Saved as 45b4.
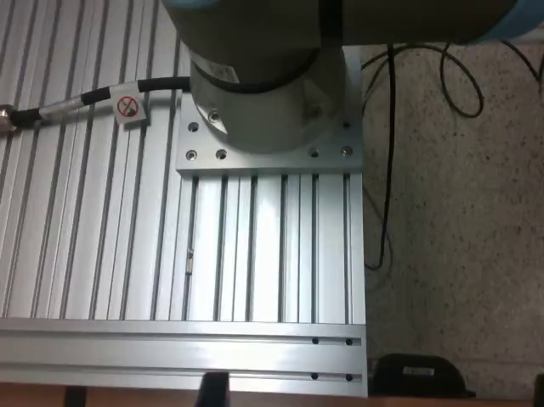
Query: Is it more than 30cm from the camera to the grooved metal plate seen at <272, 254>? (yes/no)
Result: Yes.
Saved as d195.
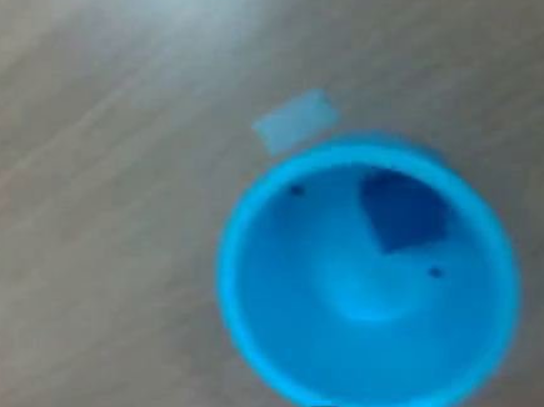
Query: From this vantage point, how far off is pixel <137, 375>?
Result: 36.7cm.
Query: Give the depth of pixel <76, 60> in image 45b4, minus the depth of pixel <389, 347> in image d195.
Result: 27.2cm.
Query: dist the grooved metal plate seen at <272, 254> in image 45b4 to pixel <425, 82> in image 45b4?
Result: 103.5cm.
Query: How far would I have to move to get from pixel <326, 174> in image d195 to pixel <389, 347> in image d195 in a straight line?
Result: 7.5cm.
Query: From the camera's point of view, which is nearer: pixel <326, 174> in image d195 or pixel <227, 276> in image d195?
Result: Pixel <227, 276> in image d195.
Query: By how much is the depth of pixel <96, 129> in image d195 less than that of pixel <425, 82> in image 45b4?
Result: 102.9cm.
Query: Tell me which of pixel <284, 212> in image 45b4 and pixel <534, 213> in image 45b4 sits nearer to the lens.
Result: Pixel <284, 212> in image 45b4.
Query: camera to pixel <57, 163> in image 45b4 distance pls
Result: 54.8cm.
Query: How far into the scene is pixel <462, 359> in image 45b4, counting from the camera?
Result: 117.5cm.
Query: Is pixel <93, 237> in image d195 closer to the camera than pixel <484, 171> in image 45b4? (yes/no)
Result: Yes.
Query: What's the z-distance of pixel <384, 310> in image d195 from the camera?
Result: 32.9cm.
